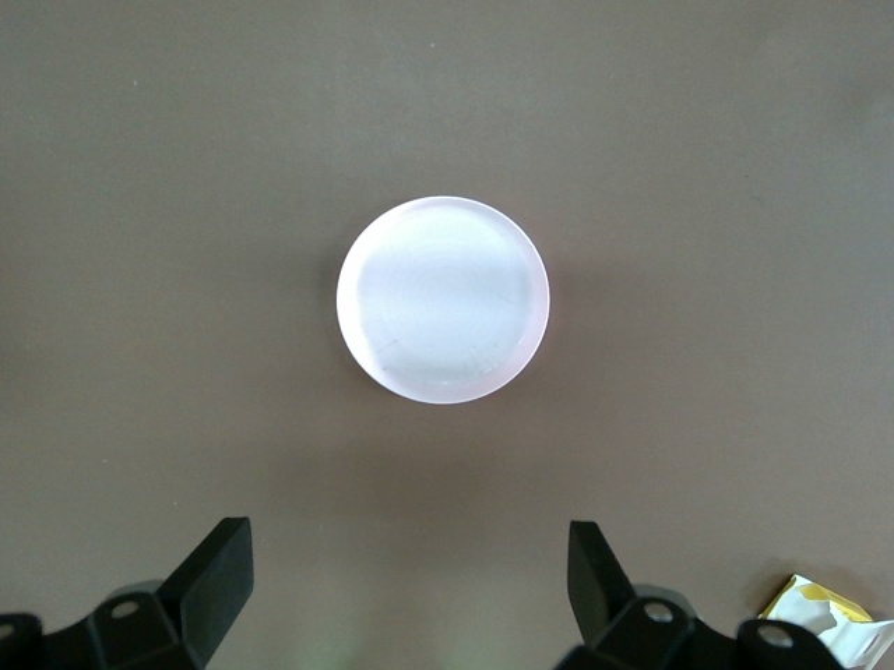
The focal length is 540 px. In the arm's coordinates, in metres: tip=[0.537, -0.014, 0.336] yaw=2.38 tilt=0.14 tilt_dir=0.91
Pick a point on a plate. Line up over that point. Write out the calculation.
Plate: at (442, 300)
Where the gripper would land: (429, 310)
Error right in the image ≈ 0.011 m
Error up in the image ≈ 0.009 m
Image right, in the arm's axes = (cos(yaw), sin(yaw)) = (cos(2.38), sin(2.38)) = (-0.724, 0.690)
Image up, in the arm's axes = (-sin(yaw), cos(yaw)) = (-0.690, -0.724)
Move = error right × image right + error up × image up = 0.011 × (-0.724, 0.690) + 0.009 × (-0.690, -0.724) = (-0.014, 0.001) m
Target = tip + move = (0.537, -0.014) + (-0.014, 0.001) = (0.523, -0.013) m
Distance to move = √((-0.014)² + 0.001²) = 0.014 m
Lined up before moving (within 0.02 m)? 0.014 < 0.02, so yes
